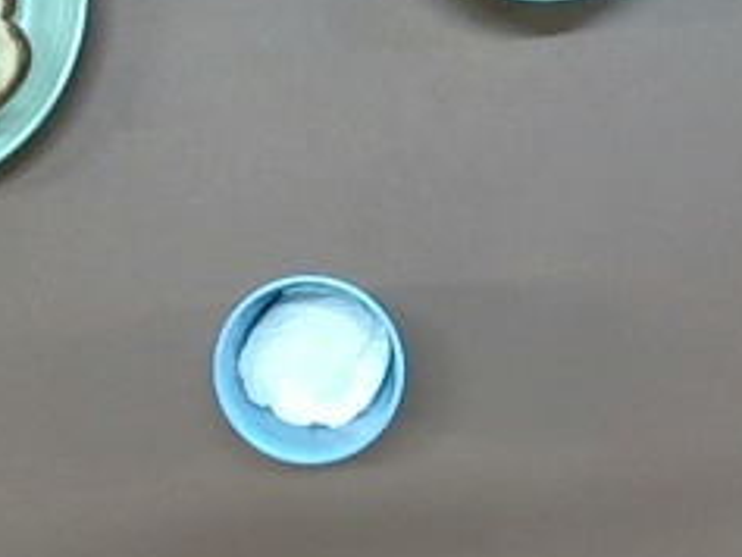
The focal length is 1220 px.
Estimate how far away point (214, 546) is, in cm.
62.4
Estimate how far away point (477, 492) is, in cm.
61.6
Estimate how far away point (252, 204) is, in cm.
59.6
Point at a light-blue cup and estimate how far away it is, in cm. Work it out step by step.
Position in the image: (289, 442)
Endpoints: (309, 273), (309, 464)
Size in pixels = 464 - 273 = 191 px
Actual size ~ 8.6 cm
Distance = focal length * actual size / size in pixels = 1220 * 8.6 / 191 = 54.9 cm
